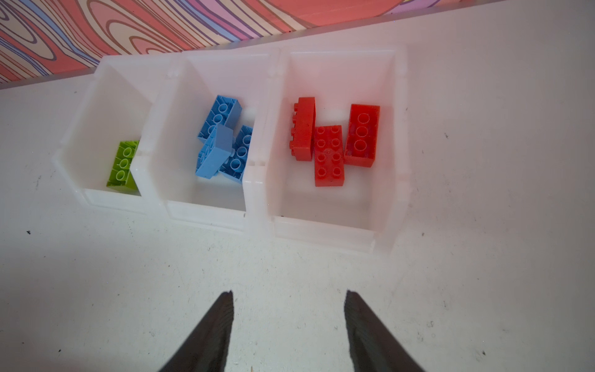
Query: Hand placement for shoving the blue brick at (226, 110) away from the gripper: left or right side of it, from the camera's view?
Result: right
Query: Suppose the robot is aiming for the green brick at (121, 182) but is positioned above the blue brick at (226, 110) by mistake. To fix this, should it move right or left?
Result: left
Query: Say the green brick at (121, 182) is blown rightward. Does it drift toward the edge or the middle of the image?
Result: the middle
